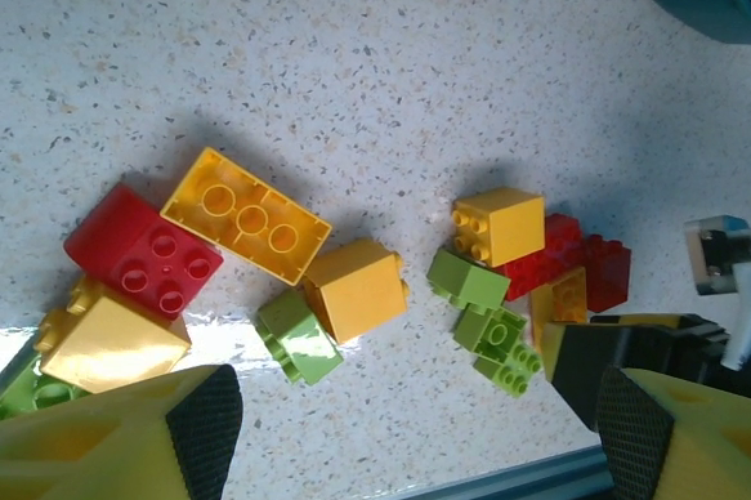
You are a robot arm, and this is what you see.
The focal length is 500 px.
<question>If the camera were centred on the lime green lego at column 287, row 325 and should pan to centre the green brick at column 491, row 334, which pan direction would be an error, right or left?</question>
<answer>Left</answer>
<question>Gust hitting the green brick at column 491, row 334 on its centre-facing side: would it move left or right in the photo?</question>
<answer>Right</answer>
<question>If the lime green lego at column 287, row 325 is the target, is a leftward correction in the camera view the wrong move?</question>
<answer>No</answer>
